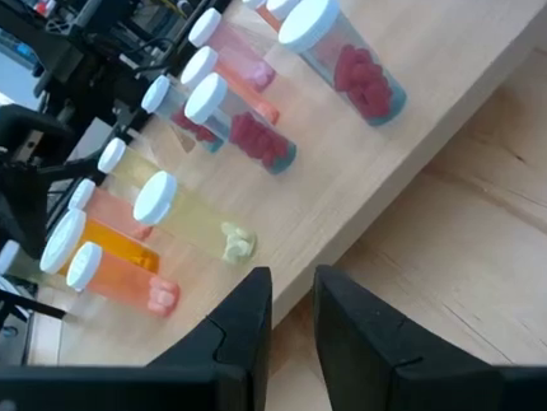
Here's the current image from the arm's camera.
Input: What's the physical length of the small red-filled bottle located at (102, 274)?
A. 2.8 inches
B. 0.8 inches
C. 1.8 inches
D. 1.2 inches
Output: A
